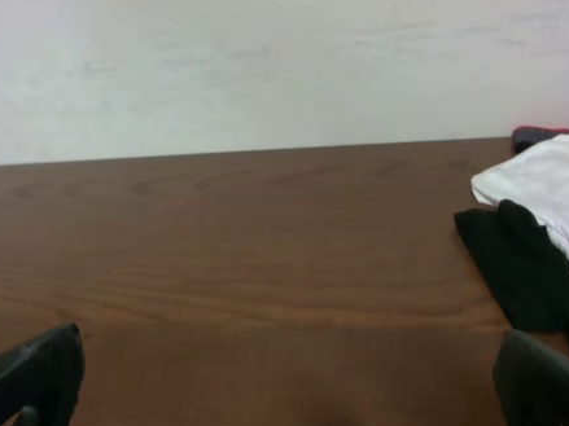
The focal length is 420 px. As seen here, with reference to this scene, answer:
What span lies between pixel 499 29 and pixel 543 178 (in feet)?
0.641

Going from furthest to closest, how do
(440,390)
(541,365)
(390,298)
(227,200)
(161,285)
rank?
(227,200), (161,285), (390,298), (440,390), (541,365)

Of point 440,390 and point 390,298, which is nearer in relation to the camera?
point 440,390

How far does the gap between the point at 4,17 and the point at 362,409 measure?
2.243 feet

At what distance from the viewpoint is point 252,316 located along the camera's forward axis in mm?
341

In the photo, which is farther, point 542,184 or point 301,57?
point 301,57

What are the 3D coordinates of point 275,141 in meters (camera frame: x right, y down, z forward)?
(-0.013, -0.105, 0.617)

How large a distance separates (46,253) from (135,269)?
0.126 meters

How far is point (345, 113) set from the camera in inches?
22.68

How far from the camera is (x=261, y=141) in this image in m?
0.621

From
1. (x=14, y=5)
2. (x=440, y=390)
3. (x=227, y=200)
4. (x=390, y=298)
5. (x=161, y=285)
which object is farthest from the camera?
(x=14, y=5)

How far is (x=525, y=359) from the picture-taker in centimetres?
8.4

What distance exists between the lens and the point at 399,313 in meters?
0.322

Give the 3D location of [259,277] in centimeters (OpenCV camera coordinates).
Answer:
(-2.2, 5.8, 38.1)

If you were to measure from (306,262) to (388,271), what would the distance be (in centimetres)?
7.5

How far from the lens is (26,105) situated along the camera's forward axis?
661mm

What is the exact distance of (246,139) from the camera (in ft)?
2.047

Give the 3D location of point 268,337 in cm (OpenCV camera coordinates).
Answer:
(-1.2, 9.5, 32.1)

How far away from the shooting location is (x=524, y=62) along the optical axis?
0.503m

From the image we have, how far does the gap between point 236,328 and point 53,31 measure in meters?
0.518

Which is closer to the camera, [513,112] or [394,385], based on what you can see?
[394,385]

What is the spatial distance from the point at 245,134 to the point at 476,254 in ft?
1.229

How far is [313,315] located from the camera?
1.093 ft
